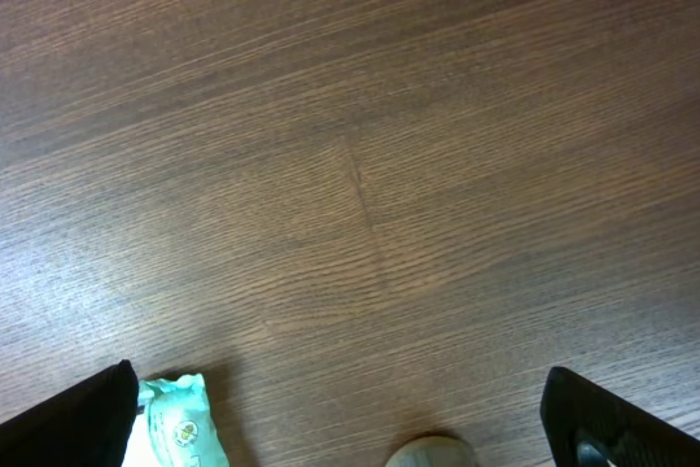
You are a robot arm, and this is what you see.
Move the end effector until it points at the teal packet @ 175,422 — how far in each direction, sideways and vertical? No need to be exact. Spell it out. Eight centimetres to the left; eleven centimetres down
Still short of the teal packet @ 175,422 after the jaws advance 4 centimetres straight ahead? Yes
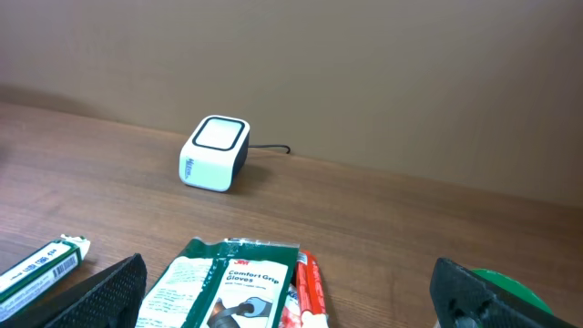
Still short of the small stick pack @ 41,262 after the jaws advance 8 centimetres straight ahead? Yes
